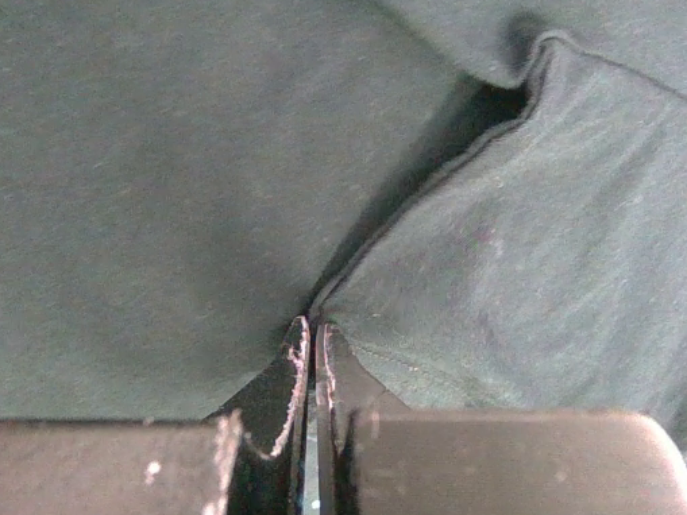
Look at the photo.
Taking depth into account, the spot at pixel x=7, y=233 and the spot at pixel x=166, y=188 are 1.3 inches apart.
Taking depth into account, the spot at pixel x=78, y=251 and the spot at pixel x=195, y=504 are 3.9 inches apart.
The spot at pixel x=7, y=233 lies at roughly 4.2 inches from the camera.
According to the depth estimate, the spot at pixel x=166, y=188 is 4.6 inches from the camera.
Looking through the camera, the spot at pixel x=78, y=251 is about 4.5 inches away.
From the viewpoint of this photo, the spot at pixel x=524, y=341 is 7.7 inches away.
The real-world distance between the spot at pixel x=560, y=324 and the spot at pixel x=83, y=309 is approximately 6.4 inches.
